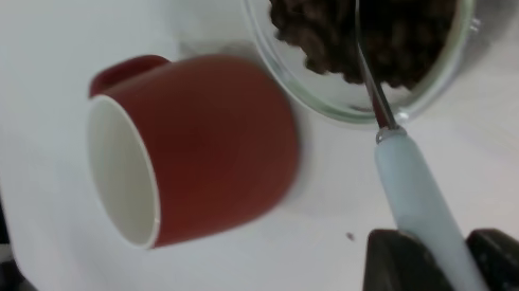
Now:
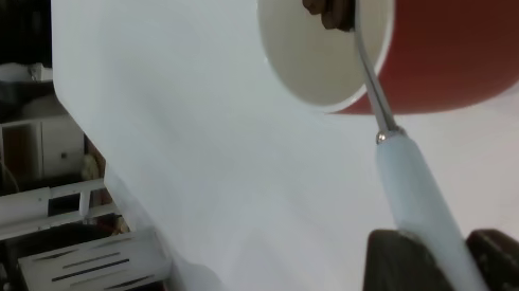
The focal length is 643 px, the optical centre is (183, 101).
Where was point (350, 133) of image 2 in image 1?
[222, 252]
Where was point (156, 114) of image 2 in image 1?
[95, 269]
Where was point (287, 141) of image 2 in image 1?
[186, 269]
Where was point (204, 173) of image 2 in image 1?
out of view
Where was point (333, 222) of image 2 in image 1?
out of view
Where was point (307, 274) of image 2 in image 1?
out of view
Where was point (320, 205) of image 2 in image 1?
out of view
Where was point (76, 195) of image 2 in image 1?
out of view
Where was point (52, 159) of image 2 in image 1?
out of view
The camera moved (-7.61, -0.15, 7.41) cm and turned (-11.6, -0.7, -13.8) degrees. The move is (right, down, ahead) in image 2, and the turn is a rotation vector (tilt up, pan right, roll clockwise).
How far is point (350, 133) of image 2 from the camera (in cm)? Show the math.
Same point in image 1: (222, 252)
Lens distortion: small
With the camera's turn undone = (222, 252) rotated by (11.6, 0.7, 13.8) degrees = (208, 126)
Parallax in x = 208 − 350 = -142 px
Pixels from centre = 208 − 183 = 25 px
Depth = (focal length × move right − pixels from centre × move ahead) ÷ parallax = (643 × (-7.61) − 25 × 7.41) ÷ (-142) = (-4893.23 − 185.25) ÷ (-142) = -5078.48 ÷ (-142) = 35.8 cm
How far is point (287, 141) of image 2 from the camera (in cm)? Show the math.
Same point in image 1: (186, 269)
Lens distortion: small
With the camera's turn undone = (186, 269) rotated by (11.6, 0.7, 13.8) degrees = (170, 133)
Parallax in x = 170 − 287 = -117 px
Pixels from centre = 170 − 183 = -13 px
Depth = (focal length × move right − pixels from centre × move ahead) ÷ parallax = (643 × (-7.61) − (-13) × 7.41) ÷ (-117) = (-4893.23 − (-96.33)) ÷ (-117) = -4796.9 ÷ (-117) = 41.0 cm
